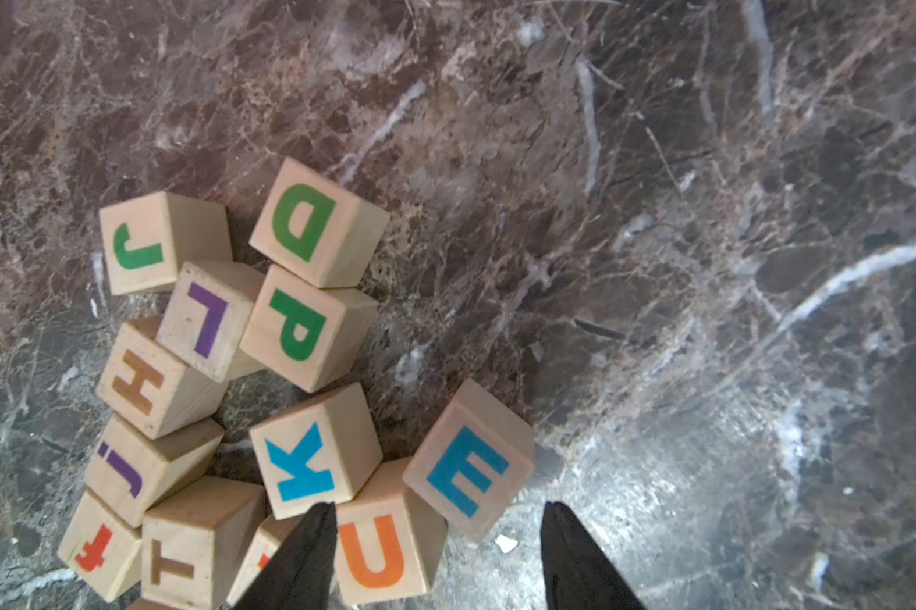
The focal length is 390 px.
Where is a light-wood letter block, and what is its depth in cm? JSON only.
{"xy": [162, 230], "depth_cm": 13.5}
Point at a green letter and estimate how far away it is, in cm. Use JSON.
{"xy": [301, 245], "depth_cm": 12.4}
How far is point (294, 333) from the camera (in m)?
0.125
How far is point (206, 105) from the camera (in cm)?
16.4
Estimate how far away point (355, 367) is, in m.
0.153
